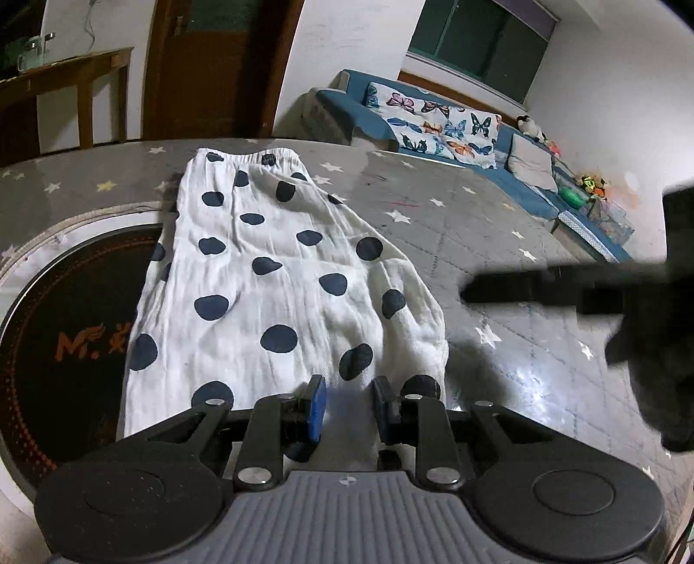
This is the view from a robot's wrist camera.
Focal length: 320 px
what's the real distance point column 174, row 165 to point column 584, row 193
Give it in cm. Somewhere around 314.8 centimeters.
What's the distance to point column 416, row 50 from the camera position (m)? Its depth is about 2.239 meters.
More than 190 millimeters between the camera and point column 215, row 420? Nope.
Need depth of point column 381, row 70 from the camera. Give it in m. Approximately 1.767 meters.
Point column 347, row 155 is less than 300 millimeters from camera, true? Nope.
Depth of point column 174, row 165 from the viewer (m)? Point column 174, row 165 sits about 0.311 meters away.
